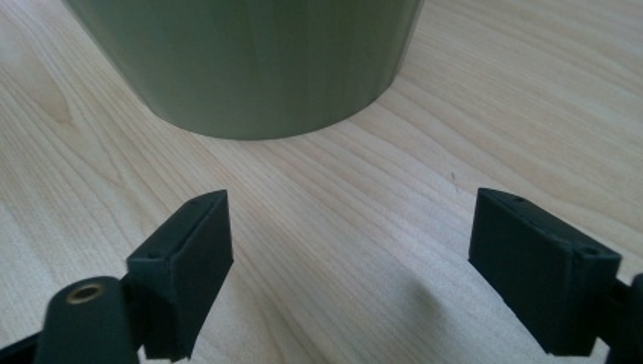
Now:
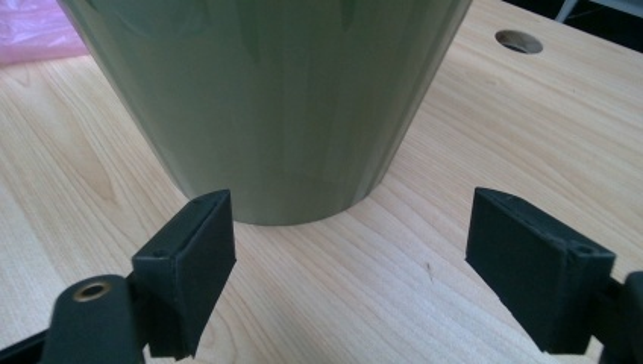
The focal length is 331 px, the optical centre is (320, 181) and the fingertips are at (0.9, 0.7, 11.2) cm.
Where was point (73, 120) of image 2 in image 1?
[25, 41]
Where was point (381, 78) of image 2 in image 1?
out of view
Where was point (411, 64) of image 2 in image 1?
out of view
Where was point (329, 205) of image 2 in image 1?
[325, 119]
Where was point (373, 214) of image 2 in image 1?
[382, 121]
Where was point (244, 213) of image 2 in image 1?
[223, 132]
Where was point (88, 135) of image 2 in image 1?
[42, 56]
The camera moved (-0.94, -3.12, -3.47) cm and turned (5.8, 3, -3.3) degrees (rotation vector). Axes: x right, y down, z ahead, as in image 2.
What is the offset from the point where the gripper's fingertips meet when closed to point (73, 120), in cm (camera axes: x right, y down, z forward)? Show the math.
Same point in image 1: (25, 41)
Lens distortion: small
With the camera's turn undone = (25, 41) rotated by (-5.8, -3, 3.3) degrees = (13, 56)
Shift in y = 56 − 120 = -64 px
Pixels from centre = 56 − 181 = -125 px
Depth = (focal length × move down − pixels from centre × move ahead) ÷ shift = (331 × (-3.12) − (-125) × (-3.47)) ÷ (-64) = (-1032.72 − 433.75) ÷ (-64) = -1466.47 ÷ (-64) = 22.9 cm
Right of the camera ≈ -17.3 cm
Down from the camera ≈ -4.3 cm
Offset = (right, down, depth) − fingertips = (-17.3, -4.3, 22.9) − (0.9, 0.7, 11.2) = (-18.2, -5.0, 11.7) cm
Is that point where the fingertips would close? no
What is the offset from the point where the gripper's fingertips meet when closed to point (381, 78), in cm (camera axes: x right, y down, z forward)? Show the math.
Same point in image 1: out of view, so can't triangulate
Estimated depth ≈ 12.2 cm
Right of the camera = (x − centre x) × depth ÷ focal length = (381 − 320) × 12.2 ÷ 331 = 2.2 cm
Down from the camera = (y − centre y) × depth ÷ focal length = (78 − 181) × 12.2 ÷ 331 = -3.8 cm
Offset = (right, down, depth) − fingertips = (2.2, -3.8, 12.2) − (0.9, 0.7, 11.2) = (1.3, -4.5, 1.0) cm
Is that point where the fingertips would close? no
